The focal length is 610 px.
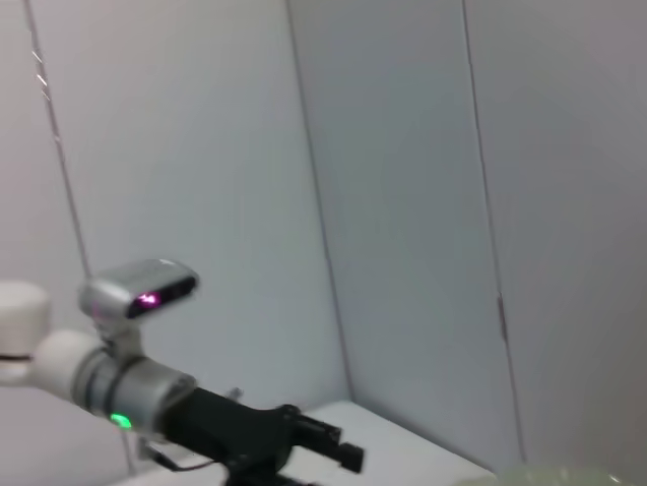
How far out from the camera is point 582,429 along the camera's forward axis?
56.8cm

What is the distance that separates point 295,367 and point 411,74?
0.495 meters

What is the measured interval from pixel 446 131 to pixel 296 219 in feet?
1.157

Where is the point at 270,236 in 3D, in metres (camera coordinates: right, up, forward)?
(-0.080, 0.010, 0.929)

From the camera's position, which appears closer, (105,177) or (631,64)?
(631,64)

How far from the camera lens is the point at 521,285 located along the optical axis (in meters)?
0.597

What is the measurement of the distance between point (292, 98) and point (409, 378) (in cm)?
44.3

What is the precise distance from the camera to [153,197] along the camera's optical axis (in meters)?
0.843

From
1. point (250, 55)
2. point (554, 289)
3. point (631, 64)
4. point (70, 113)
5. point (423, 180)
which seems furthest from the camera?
point (250, 55)

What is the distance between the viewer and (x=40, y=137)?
2.524ft

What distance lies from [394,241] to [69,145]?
429 mm

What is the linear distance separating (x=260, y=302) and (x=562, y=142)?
1.756ft

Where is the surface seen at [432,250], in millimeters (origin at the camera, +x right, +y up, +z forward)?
(127, -9, 717)

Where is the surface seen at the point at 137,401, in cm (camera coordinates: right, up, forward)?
(-13.9, -11.8, 46.6)

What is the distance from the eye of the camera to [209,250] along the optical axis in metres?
0.887

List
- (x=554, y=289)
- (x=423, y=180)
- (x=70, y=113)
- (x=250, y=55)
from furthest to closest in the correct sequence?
(x=250, y=55) > (x=70, y=113) > (x=423, y=180) > (x=554, y=289)

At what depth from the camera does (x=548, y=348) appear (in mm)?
584

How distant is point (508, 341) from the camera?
24.93 inches

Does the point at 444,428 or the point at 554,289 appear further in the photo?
the point at 444,428

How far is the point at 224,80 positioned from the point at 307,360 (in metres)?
0.441

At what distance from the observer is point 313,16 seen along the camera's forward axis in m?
0.850

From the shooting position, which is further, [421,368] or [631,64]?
[421,368]

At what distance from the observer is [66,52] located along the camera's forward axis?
77.3 centimetres
